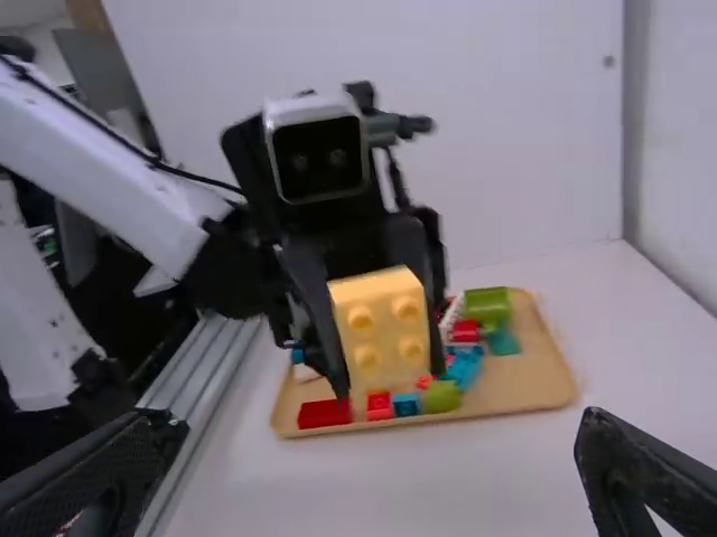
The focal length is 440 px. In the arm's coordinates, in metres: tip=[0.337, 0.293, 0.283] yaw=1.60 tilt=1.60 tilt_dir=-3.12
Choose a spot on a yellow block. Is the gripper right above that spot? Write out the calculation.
Yellow block: at (379, 307)
Where the gripper would land: below the image
Gap right in the image ~ 0.005 m
Gap up in the image ~ 0.061 m
Image right, in the arm's axes = (cos(yaw), sin(yaw)) = (cos(1.60), sin(1.60)) = (-0.029, 1.000)
Image up, in the arm's axes = (-sin(yaw), cos(yaw)) = (-1.000, -0.029)
Move = gap right * image right + gap up * image up = 0.005 * (-0.029, 1.000) + 0.061 * (-1.000, -0.029) = (-0.061, 0.003) m
Goal = tip + move = (0.337, 0.293) + (-0.061, 0.003) = (0.276, 0.296) m
Distance to move = sqrt((-0.061)**2 + 0.003**2) = 0.061 m
Lined up (within 0.02 m)? 0.061 >= 0.02, so no
